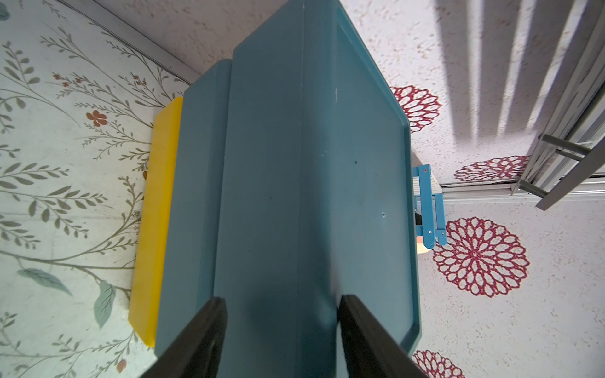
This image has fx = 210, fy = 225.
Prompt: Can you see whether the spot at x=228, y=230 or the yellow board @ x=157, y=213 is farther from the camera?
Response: the yellow board @ x=157, y=213

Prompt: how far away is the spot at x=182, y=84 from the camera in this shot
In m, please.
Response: ~0.265 meters

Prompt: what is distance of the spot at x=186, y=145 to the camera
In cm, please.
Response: ~16.4 centimeters

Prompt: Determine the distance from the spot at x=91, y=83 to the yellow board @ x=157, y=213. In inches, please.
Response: ~5.4 inches

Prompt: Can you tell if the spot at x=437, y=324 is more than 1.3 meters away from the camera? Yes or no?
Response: no

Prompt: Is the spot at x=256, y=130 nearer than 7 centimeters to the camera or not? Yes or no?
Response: no

